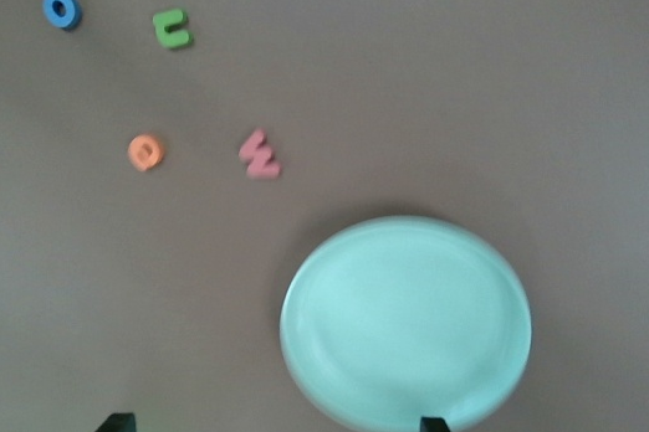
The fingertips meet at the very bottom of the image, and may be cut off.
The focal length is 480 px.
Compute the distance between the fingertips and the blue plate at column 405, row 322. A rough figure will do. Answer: Estimated at 258 millimetres.
